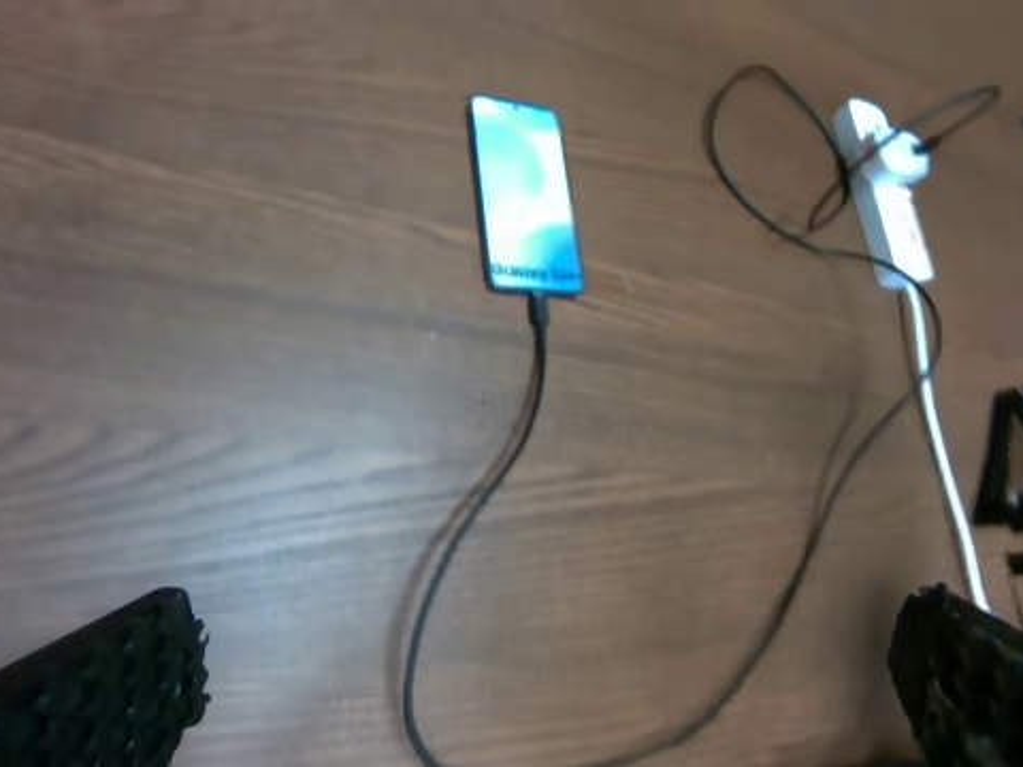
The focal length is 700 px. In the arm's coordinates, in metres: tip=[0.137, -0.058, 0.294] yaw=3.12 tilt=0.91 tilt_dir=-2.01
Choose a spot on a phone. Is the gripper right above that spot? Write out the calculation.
Phone: at (529, 241)
Where the gripper would land: (253, 630)
Gap right in the picture ≈ 0.148 m
Gap up in the picture ≈ 0.262 m
Picture right, in the arm's axes = (cos(yaw), sin(yaw)) = (cos(3.12), sin(3.12)) = (-1.000, 0.022)
Picture up, in the arm's axes = (-sin(yaw), cos(yaw)) = (-0.022, -1.000)
Move = gap right × picture right + gap up × picture up = 0.148 × (-1.000, 0.022) + 0.262 × (-0.022, -1.000) = (-0.154, -0.259) m
Target = tip + move = (0.137, -0.058) + (-0.154, -0.259) = (-0.017, -0.317) m
Distance to move = √((-0.154)² + (-0.259)²) = 0.301 m
Lined up (within 0.02 m)? 0.301 ≥ 0.02, so no
